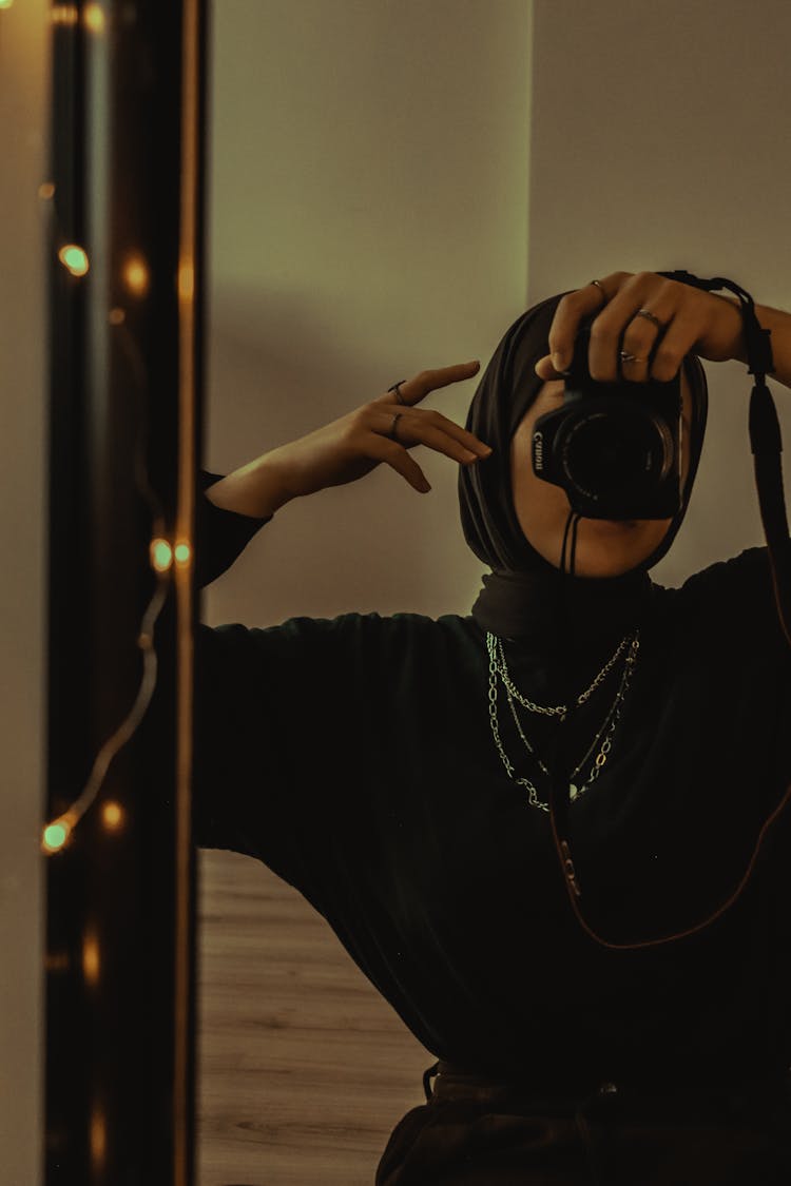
Of the silver chain necklace at (555, 711) and the digital camera at (613, 444), the one nearer the lens is the digital camera.
The black hijab at (502, 535) has a depth from the camera of 119.5 centimeters.
In this photo, of the camera lens at (611, 453) and point (725, 586), the more distant one is point (725, 586).
Comparing point (527, 527) with point (16, 929), the object at greater depth is point (527, 527).
The distance from the camera to point (25, 352) is 74.9 centimeters.
